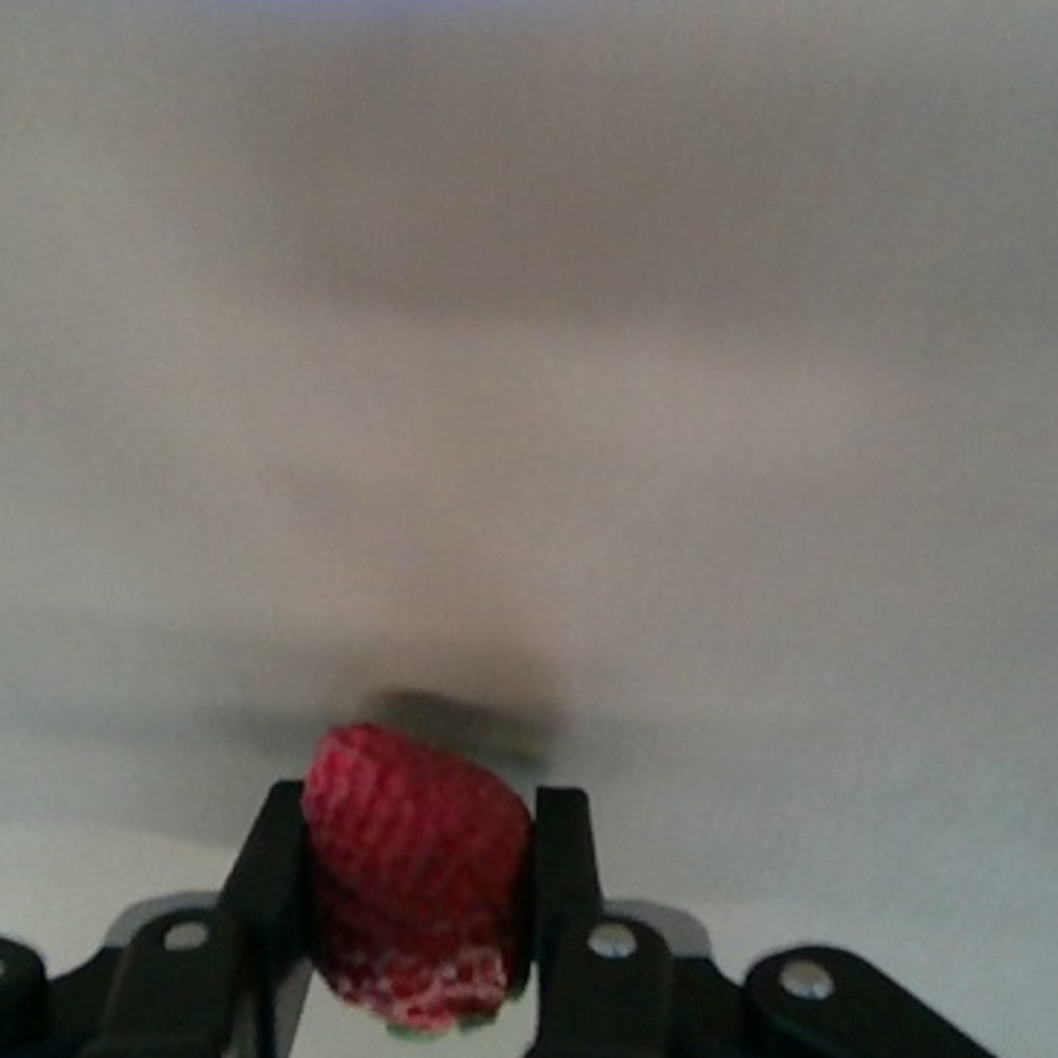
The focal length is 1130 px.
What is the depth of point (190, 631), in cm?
15.1
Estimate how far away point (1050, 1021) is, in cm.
19.1
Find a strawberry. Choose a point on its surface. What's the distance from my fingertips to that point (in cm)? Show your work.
Where the fingertips would meet: pixel (434, 852), depth ≈ 16.4 cm
Strawberry: pixel (421, 837), depth ≈ 13.8 cm
Forward = object depth − fingertip depth = 13.8 − 16.4 = -2.6 cm
Right of the fingertips ≈ 0.0 cm
Down from the fingertips ≈ -1.1 cm
Total distance = √(forward² + right² + down²) = √((-2.6)² + 0.0² + (-1.1)²) = 2.8 cm
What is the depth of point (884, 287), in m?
0.126
